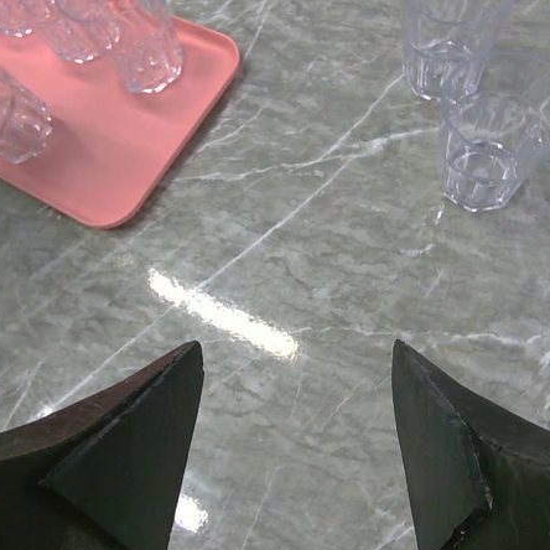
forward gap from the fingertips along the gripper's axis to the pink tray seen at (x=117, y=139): 31.0 centimeters.
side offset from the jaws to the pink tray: Left by 17.5 centimeters.
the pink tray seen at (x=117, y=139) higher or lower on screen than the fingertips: Higher.
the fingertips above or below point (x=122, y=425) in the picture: Above.
